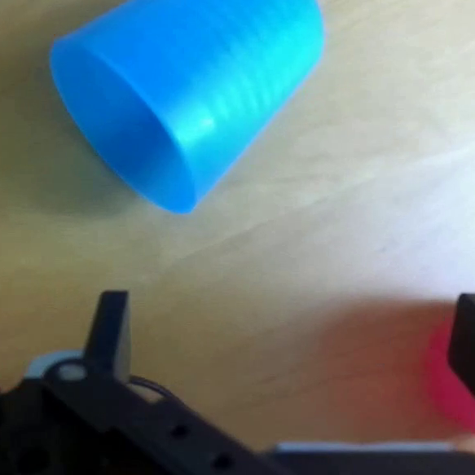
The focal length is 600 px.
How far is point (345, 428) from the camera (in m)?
0.260
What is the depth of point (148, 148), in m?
0.247
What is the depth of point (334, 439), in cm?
25.9
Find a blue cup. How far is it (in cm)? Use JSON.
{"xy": [180, 71], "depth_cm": 18.7}
